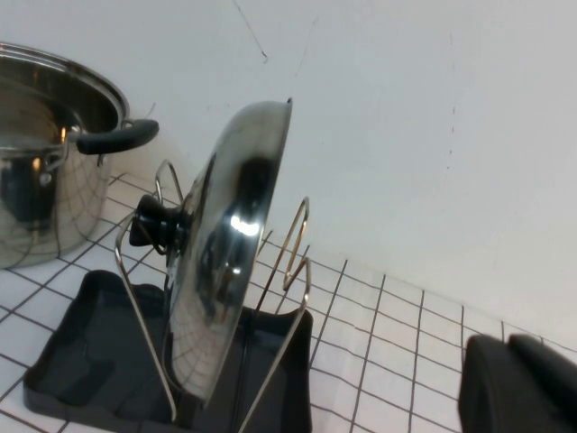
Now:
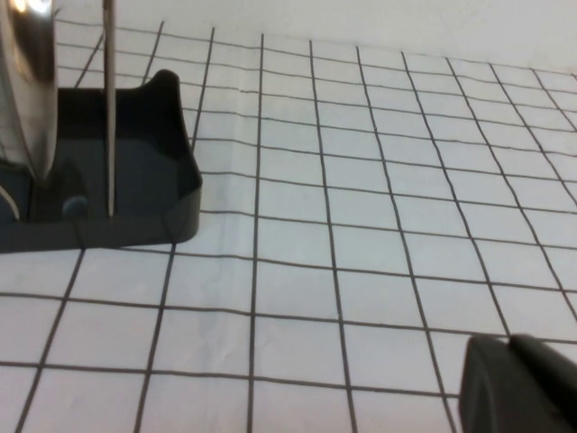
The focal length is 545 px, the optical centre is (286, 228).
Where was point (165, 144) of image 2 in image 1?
[286, 368]
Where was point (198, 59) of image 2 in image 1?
[328, 288]
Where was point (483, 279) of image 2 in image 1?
out of view
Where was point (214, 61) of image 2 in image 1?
[340, 293]
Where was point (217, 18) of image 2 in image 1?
[352, 252]
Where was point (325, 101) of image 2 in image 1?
[424, 356]
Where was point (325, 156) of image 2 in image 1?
[414, 416]
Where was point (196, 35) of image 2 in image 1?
[332, 265]
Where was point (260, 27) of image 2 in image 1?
[384, 268]
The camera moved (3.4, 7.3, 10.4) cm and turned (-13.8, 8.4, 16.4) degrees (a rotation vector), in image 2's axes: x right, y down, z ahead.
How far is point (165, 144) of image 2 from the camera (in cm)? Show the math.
Match in image 1: (286, 368)
Lens distortion: small
Without the rotation = (286, 368) rotated by (13.8, -8.4, -16.4) degrees = (228, 241)
Shift in y = 241 − 144 = 97 px
Pixels from centre = 241 − 228 = 13 px
Depth = (focal length × move down − pixels from centre × move ahead) ÷ shift = (545 × 7.3 − 13 × 10.4) ÷ 97 = (3978.5 − 135.2) ÷ 97 = 3843.3 ÷ 97 = 39.6 cm
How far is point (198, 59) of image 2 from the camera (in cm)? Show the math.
Match in image 1: (328, 288)
Lens distortion: small
Without the rotation = (328, 288) rotated by (13.8, -8.4, -16.4) degrees = (245, 155)
Shift in y = 155 − 59 = 96 px
Pixels from centre = 155 − 228 = -73 px
Depth = (focal length × move down − pixels from centre × move ahead) ÷ shift = (545 × 7.3 − (-73) × 10.4) ÷ 96 = (3978.5 − (-759.2)) ÷ 96 = 4737.7 ÷ 96 = 49.4 cm
